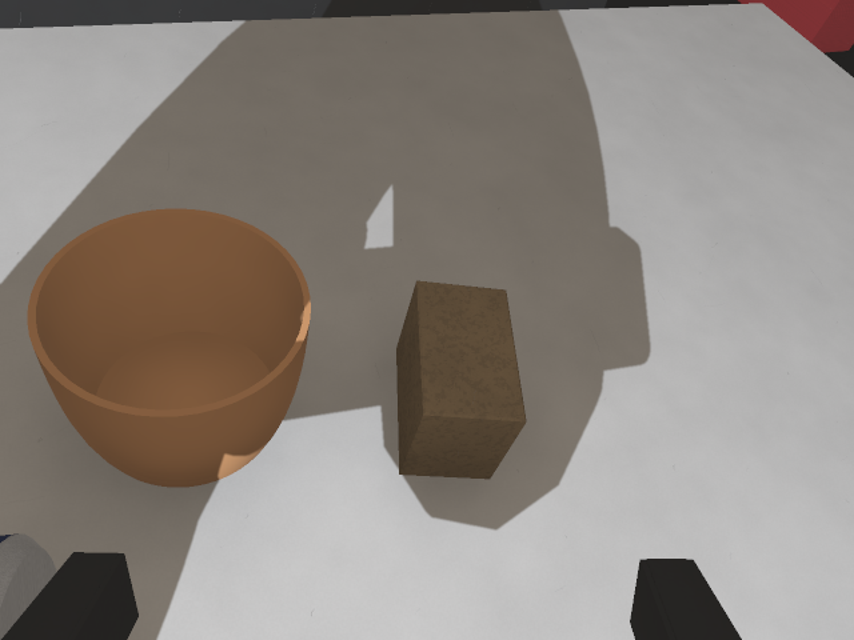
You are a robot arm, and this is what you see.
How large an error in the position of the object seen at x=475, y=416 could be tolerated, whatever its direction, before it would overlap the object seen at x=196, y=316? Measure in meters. 0.041
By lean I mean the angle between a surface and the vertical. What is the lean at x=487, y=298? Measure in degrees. 90
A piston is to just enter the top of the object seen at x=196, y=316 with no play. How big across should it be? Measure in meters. 0.081
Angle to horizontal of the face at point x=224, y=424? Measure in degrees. 89
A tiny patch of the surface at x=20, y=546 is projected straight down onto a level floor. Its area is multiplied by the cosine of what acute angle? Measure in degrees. 69
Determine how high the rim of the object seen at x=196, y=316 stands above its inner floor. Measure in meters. 0.062
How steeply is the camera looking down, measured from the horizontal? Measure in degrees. 50
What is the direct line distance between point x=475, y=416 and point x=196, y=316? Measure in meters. 0.127
